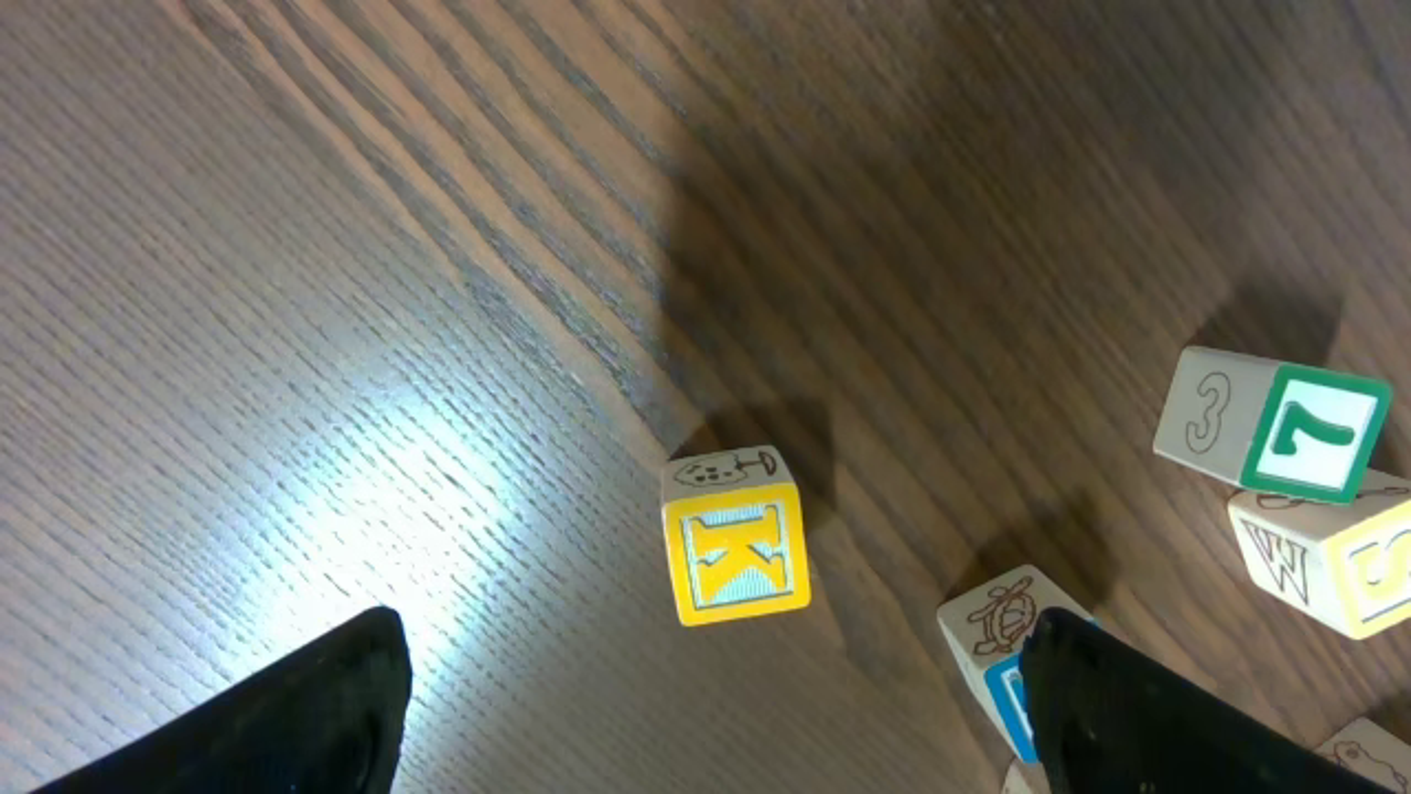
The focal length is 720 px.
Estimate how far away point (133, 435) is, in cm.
17.1
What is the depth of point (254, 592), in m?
0.18
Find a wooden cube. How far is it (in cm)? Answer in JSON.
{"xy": [733, 514], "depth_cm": 15.4}
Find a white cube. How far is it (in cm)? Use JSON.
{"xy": [986, 618], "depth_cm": 18.3}
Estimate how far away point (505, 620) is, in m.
0.19
